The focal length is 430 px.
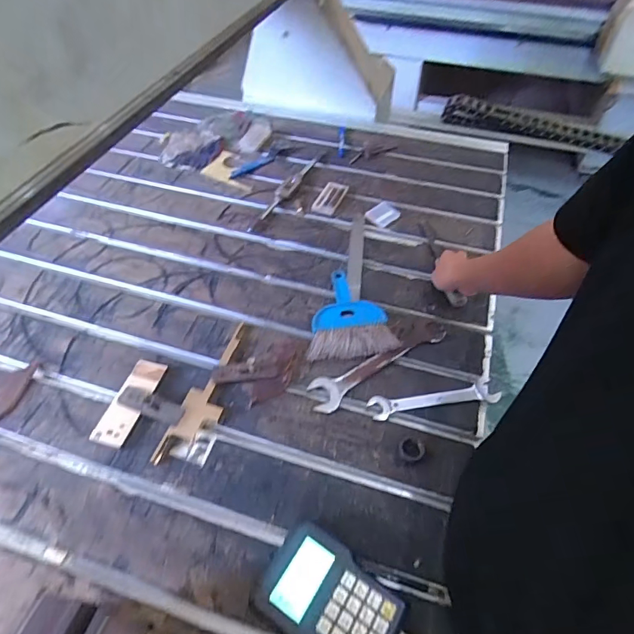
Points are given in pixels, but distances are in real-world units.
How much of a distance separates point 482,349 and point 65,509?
2.067 ft

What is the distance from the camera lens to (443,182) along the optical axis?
98.5 cm

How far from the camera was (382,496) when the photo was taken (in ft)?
1.794

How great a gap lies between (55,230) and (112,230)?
114mm

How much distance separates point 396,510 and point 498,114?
6.688ft

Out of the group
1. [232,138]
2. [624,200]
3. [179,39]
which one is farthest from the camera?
[232,138]

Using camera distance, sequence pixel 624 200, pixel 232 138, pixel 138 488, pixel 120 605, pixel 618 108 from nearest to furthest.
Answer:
1. pixel 624 200
2. pixel 120 605
3. pixel 138 488
4. pixel 232 138
5. pixel 618 108

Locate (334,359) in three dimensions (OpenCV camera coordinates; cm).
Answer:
(2.8, 6.6, 66.8)

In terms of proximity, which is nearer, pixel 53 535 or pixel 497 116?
pixel 53 535

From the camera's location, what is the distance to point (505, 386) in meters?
1.485

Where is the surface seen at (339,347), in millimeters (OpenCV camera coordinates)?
(35, 49, 675)

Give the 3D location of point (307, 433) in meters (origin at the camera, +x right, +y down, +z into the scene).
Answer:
(-0.013, 0.163, 0.599)

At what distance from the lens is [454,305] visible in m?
0.739

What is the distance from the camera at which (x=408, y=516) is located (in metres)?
0.528

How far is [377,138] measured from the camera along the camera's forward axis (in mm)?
1097

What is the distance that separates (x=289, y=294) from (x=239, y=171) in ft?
1.229

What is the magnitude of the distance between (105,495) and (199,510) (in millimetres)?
122

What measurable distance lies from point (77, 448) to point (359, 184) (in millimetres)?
738

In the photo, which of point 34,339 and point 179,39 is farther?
point 179,39

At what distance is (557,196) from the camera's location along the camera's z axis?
2144 millimetres

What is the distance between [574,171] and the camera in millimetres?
2150

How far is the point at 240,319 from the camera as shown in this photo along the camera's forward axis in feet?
2.409

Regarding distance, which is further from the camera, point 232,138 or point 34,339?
point 232,138
